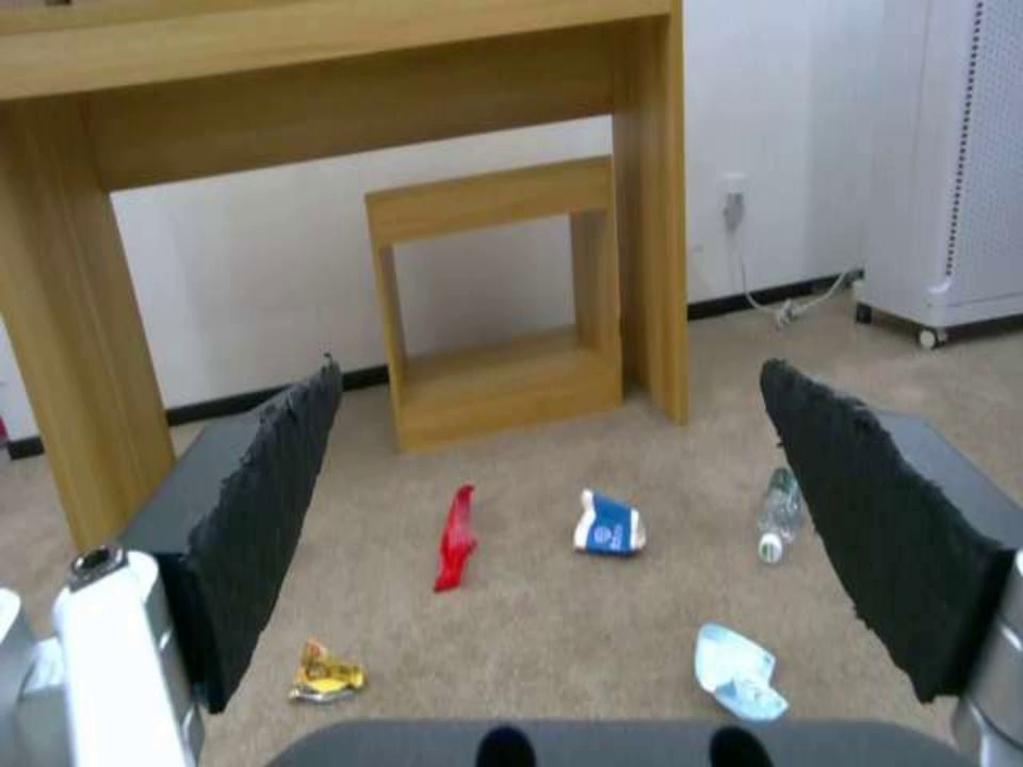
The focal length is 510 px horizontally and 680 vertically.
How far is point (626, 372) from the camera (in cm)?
147.8
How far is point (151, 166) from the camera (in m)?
1.226
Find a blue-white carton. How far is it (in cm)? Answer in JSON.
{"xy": [609, 523], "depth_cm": 85.8}
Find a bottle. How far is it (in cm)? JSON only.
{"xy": [779, 513], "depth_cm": 82.6}
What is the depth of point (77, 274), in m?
1.094
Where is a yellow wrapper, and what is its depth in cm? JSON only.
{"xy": [325, 672], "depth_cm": 70.1}
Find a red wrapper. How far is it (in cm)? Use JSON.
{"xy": [457, 535], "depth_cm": 91.7}
